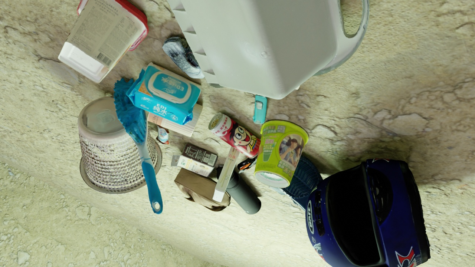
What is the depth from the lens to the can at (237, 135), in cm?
81.5
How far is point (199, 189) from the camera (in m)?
1.106
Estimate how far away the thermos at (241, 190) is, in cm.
113.8
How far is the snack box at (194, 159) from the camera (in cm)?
104.4
